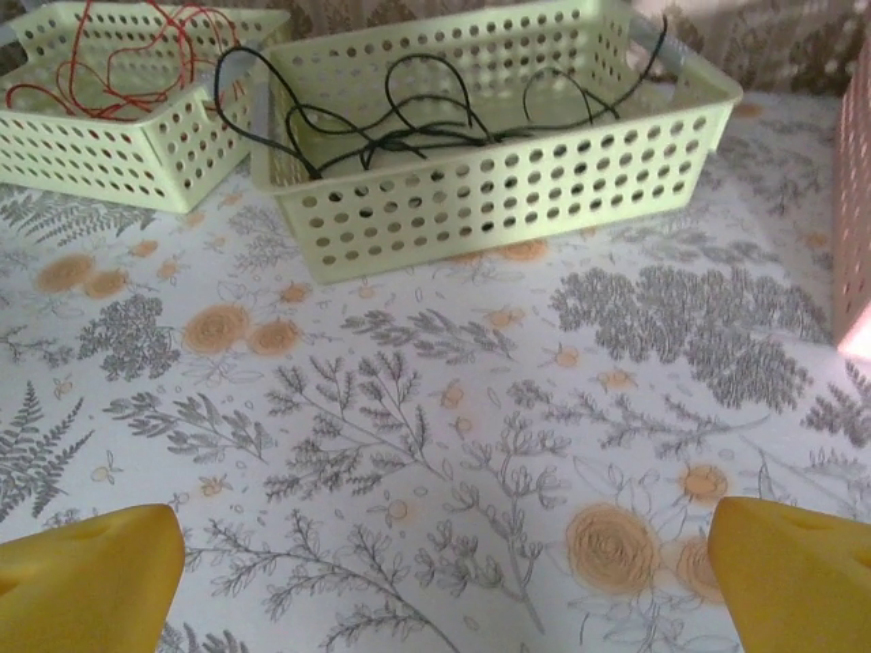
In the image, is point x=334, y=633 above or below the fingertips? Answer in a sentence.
Point x=334, y=633 appears below the fingertips in the image.
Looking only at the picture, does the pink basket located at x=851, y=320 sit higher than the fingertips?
Yes.
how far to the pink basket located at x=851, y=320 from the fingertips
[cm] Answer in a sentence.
It measures 28.1 centimetres.
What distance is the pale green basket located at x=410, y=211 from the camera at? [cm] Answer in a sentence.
It's roughly 31.9 centimetres from the lens.
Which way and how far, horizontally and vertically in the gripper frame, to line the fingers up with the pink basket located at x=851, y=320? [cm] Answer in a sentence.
Go 21.4 centimetres to the right and 4.1 centimetres down.
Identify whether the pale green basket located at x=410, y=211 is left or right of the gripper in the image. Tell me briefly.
left
